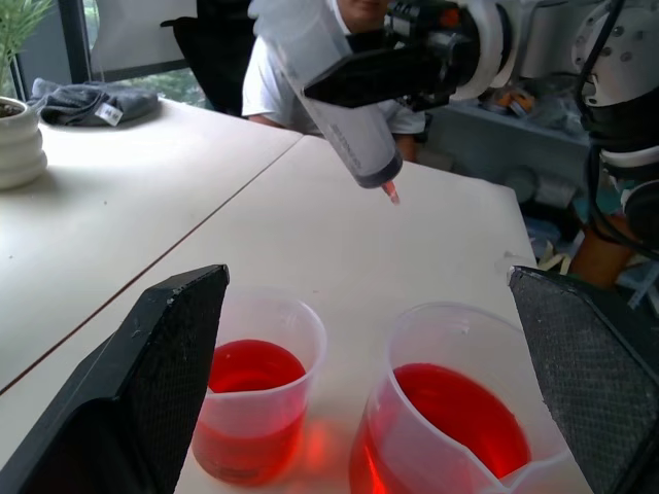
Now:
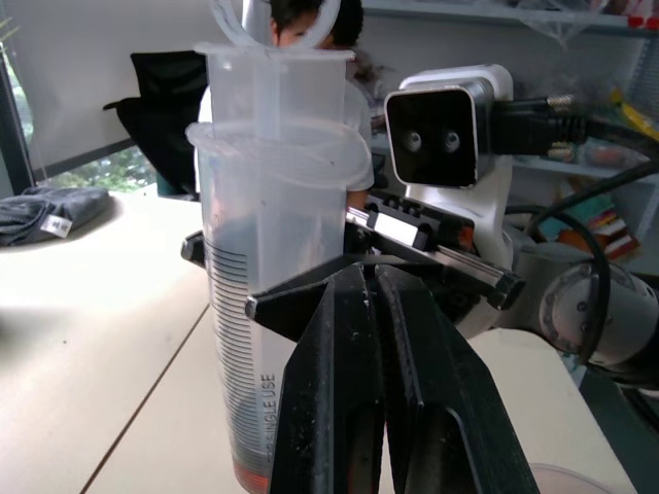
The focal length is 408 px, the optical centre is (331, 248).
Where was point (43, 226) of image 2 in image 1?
[97, 112]
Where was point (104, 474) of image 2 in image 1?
[126, 294]
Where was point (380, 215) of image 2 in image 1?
moved
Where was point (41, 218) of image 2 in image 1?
[96, 105]
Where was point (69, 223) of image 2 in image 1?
[120, 114]
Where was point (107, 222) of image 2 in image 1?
[154, 122]
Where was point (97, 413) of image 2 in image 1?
[126, 255]
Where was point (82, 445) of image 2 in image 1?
[111, 273]
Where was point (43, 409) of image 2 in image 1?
[83, 244]
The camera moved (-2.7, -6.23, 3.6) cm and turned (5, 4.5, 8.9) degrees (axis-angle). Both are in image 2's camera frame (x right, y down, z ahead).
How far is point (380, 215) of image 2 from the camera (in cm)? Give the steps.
Match in image 1: it moved, so can't triangulate
Estimated depth ≈ 16.3 cm
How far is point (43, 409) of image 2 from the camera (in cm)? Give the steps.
Match in image 1: (83, 244)
Lens distortion: too large to triangulate
Estimated depth ≈ 32.1 cm
